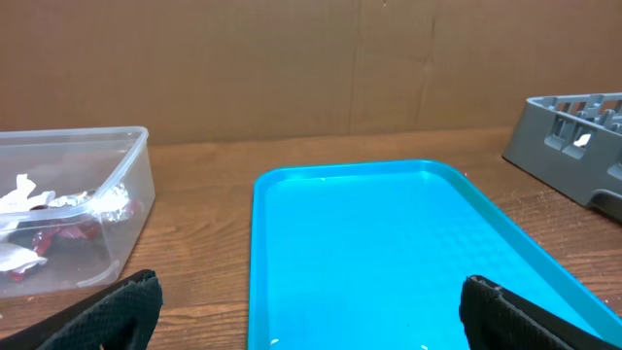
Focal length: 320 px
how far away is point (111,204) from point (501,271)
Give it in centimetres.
approx. 39.0 centimetres

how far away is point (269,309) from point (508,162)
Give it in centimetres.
approx. 48.1 centimetres

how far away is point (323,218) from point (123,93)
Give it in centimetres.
approx. 41.3 centimetres

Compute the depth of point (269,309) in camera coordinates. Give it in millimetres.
approx. 281 millimetres

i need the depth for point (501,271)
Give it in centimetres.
approx. 32.3 centimetres

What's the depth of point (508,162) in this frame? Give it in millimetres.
approx. 542 millimetres

